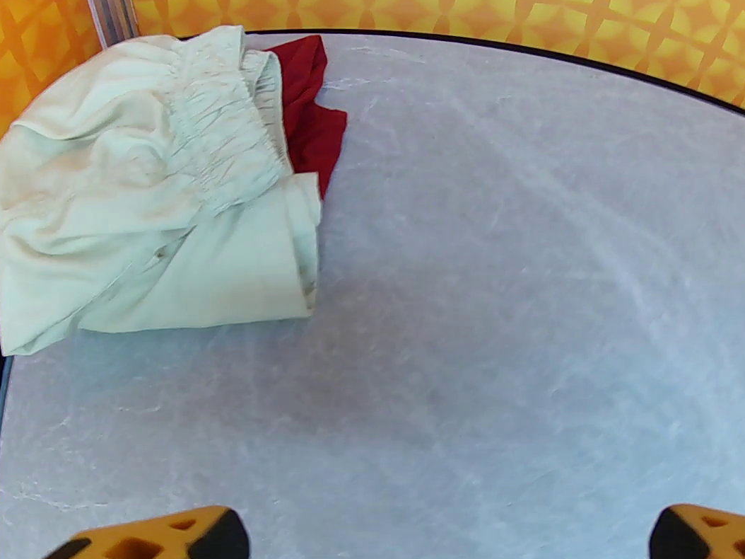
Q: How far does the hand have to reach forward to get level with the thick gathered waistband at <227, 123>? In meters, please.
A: 0.204 meters or so.
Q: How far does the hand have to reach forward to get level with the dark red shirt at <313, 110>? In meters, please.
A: 0.306 meters or so.
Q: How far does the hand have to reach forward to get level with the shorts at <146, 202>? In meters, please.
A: 0.162 meters or so.
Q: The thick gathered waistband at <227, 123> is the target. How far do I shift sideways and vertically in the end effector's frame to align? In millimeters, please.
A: Move 107 millimeters left and 62 millimeters up.
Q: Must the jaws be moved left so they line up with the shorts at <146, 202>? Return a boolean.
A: True
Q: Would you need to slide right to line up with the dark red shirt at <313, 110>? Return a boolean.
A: False
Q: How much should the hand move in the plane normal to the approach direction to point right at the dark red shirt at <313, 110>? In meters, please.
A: Move the gripper 0.076 meters left and 0.057 meters up.
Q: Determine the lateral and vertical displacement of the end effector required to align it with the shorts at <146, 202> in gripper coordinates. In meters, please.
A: To line the gripper up with the shorts at <146, 202> in its own frame, it should move 0.146 meters left and 0.029 meters up.
